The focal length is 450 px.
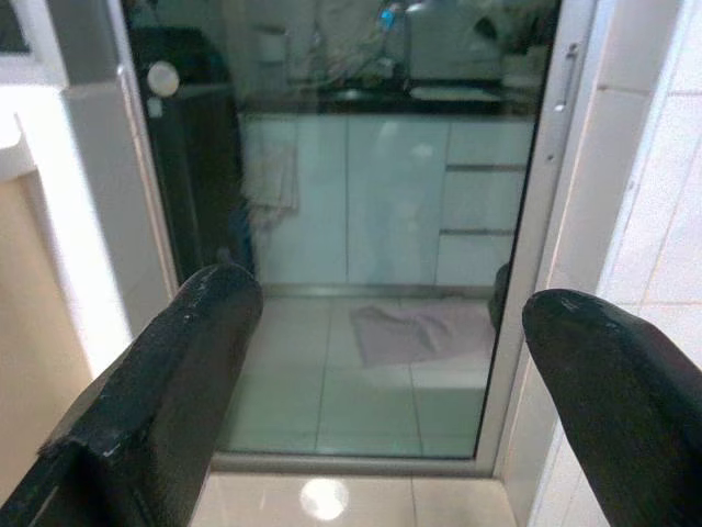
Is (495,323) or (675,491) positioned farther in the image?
(495,323)

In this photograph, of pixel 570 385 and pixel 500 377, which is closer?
pixel 570 385

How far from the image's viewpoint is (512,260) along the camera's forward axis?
77.3cm

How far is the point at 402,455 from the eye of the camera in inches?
40.72

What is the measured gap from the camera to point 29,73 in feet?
1.584

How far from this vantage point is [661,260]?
53.2cm

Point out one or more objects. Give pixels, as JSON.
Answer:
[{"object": "cloth", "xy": [412, 328]}]

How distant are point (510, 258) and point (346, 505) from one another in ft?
1.989

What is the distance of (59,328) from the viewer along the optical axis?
1.918 feet

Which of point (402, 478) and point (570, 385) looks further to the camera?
point (402, 478)

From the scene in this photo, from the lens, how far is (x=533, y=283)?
0.769 metres

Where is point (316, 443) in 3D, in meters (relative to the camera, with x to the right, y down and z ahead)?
(-0.089, 0.421, 1.041)

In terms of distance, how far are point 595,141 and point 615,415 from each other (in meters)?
0.629

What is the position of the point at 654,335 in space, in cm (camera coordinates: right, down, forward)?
(4.9, 1.2, 7.3)

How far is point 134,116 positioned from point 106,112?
0.058m

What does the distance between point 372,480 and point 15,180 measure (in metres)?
0.845

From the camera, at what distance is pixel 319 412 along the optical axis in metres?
1.010

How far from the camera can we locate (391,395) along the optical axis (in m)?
0.982
